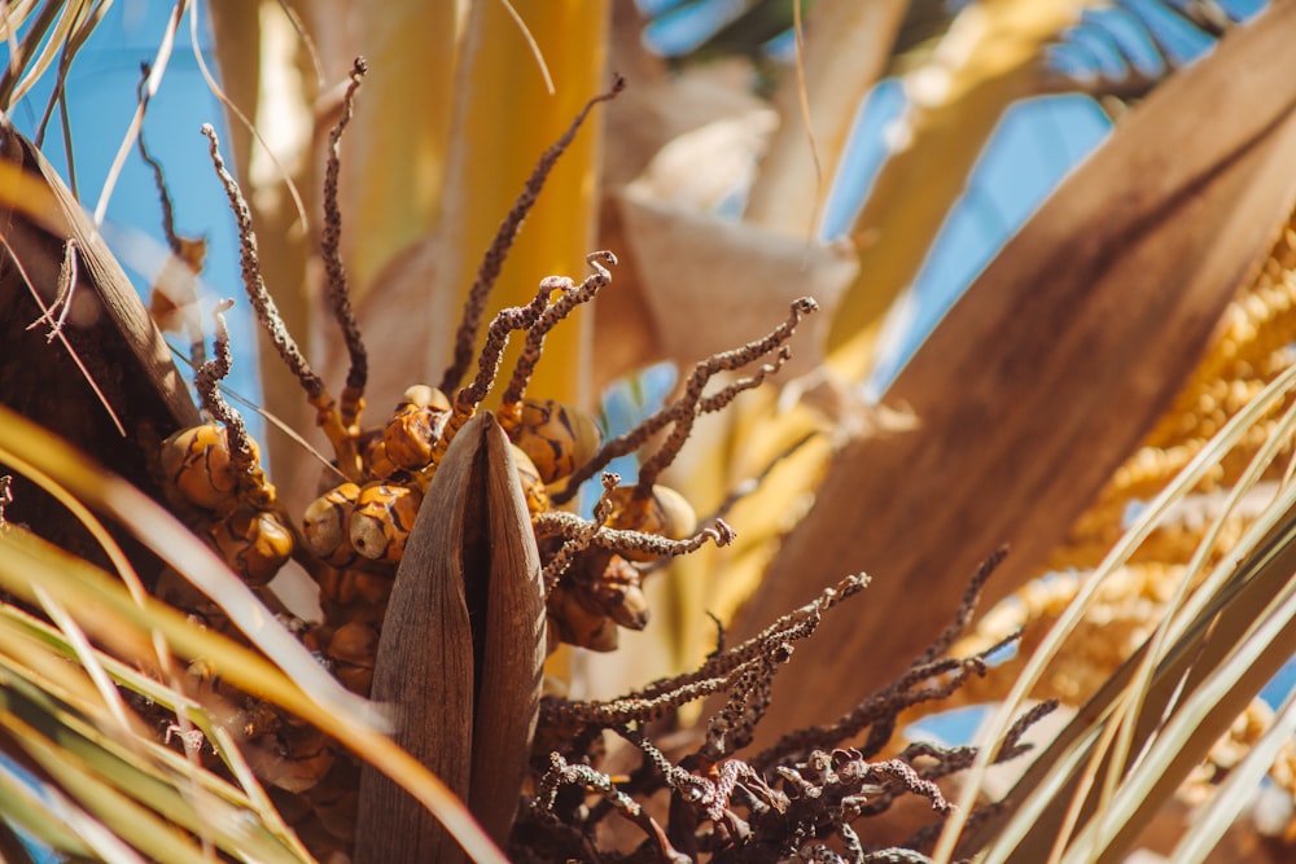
- Quick check: how far is the surface at (87,400) from the brown pointed leaf blade located at (507,644)? (in mm) Format: JSON
- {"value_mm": 252}
- The surface at (70,31) — depth? (in mm) Format: JSON
- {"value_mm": 960}
- Check whether the distance from the camera to the brown pointed leaf blade located at (507,644) exceeds 400 millimeters. Format: JSON
- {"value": true}
- I'd like the distance from the camera to the surface at (132,250). (in mm) Format: JSON
- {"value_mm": 974}
- What's the distance to the bumpy dried stem located at (336,262) from the camera position? (in mm) Format: JSON
- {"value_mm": 995}
- What distance is the surface at (153,389) from the camera at? (in mm) Format: JSON
- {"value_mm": 974}
- Kindly provide the distance between the bumpy dried stem located at (336,262) and the surface at (153,389). (in mm) Format: JSON
- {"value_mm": 114}
- How much distance separates the camera from the surface at (87,400)? (in mm) Format: JSON
- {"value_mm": 972}
